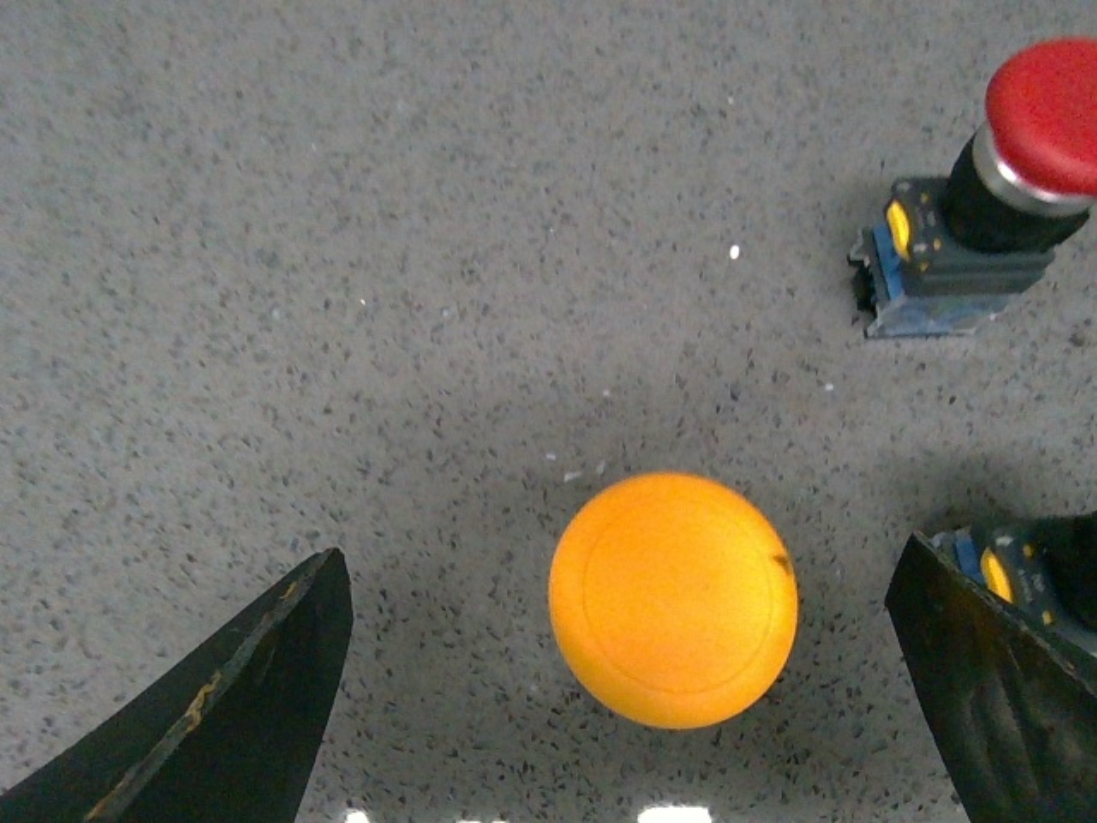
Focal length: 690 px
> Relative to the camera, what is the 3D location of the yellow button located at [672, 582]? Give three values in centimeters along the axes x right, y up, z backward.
[1.8, -2.4, -10.1]
